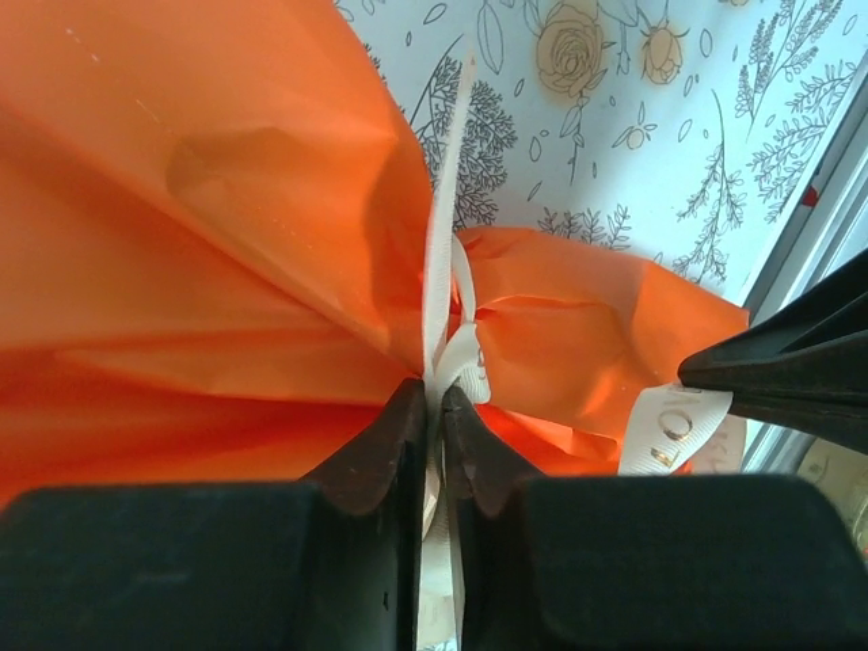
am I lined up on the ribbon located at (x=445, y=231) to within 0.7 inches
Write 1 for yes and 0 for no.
0

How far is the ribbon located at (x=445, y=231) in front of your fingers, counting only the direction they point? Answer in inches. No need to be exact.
1 inch

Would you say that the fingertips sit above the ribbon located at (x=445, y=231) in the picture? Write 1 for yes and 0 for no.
0

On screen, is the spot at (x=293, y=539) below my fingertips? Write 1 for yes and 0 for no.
1

